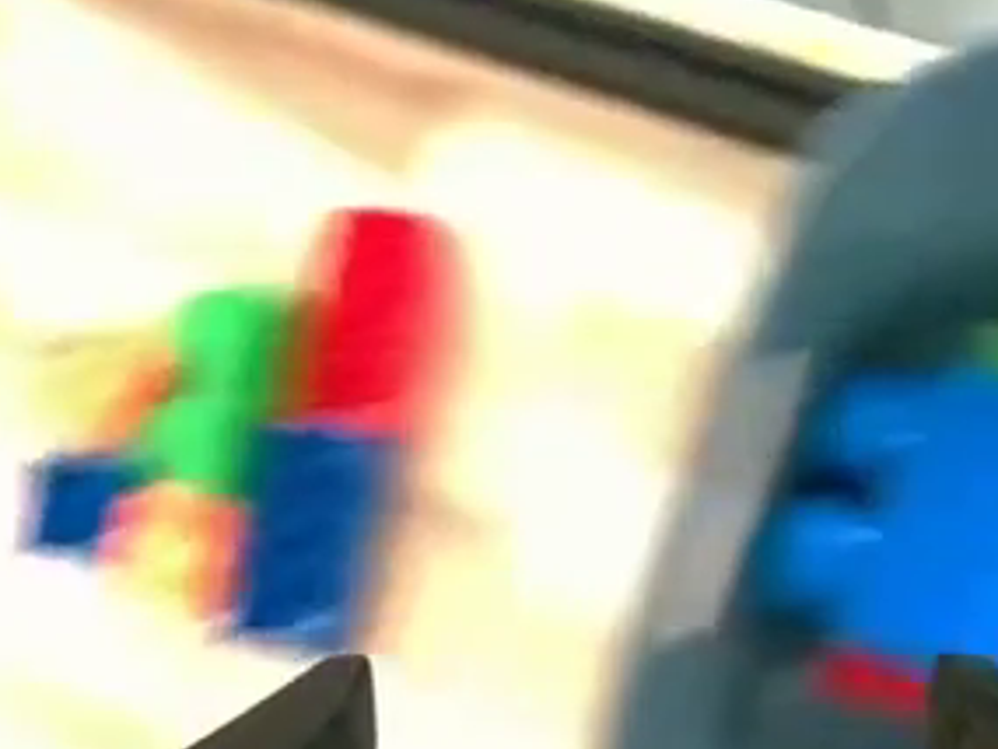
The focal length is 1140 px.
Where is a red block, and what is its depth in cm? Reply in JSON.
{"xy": [390, 264], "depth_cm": 32.1}
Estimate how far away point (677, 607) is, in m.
0.210
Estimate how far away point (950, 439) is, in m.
0.239
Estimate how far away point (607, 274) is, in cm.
33.0
